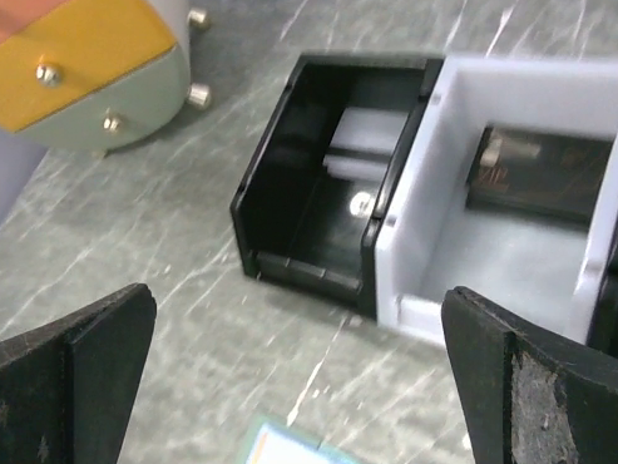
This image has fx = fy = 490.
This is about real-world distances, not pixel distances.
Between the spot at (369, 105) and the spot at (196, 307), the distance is 0.234 m.
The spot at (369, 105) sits 0.414 m from the camera.
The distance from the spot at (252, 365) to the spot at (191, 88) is 0.297 m.
